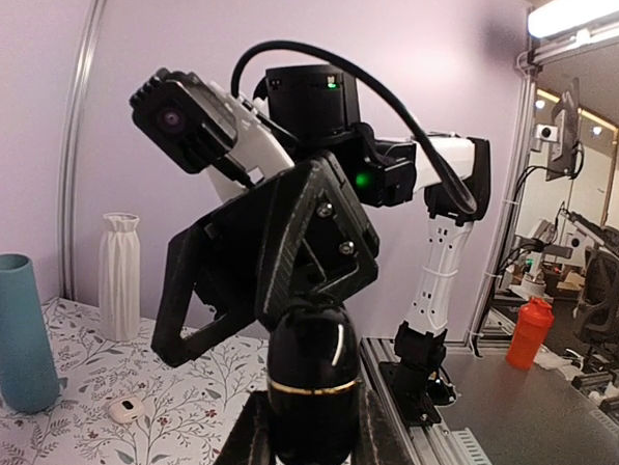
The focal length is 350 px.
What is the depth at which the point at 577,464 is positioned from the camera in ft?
1.26

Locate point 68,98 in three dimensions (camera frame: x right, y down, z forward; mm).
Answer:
(-540, -298, 627)

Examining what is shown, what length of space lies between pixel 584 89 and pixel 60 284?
1.30m

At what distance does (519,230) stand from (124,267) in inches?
34.15

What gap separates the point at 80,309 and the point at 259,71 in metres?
0.65

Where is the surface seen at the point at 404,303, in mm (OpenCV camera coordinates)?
(227, 169, 811)

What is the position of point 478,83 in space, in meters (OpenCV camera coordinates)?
(0.390, -0.342, 0.704)

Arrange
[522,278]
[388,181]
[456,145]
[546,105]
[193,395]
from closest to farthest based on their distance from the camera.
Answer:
[388,181]
[456,145]
[193,395]
[546,105]
[522,278]

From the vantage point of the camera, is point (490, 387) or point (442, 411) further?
point (490, 387)

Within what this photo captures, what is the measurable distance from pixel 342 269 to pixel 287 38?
0.66 m

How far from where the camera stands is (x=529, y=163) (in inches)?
28.93

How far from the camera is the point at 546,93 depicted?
0.69 m

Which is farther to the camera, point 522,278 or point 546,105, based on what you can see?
point 522,278

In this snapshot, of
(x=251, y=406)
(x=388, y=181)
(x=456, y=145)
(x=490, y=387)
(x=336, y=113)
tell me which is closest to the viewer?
(x=251, y=406)

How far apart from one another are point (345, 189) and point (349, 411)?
12.0cm

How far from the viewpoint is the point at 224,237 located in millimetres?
190

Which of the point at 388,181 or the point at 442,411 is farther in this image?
the point at 442,411

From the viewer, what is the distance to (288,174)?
16.0 cm

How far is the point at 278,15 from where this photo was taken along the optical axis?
65.3 cm

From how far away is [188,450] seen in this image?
0.39 m

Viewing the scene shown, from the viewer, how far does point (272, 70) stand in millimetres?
227

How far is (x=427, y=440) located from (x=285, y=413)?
20.91 inches

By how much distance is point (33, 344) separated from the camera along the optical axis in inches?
13.78
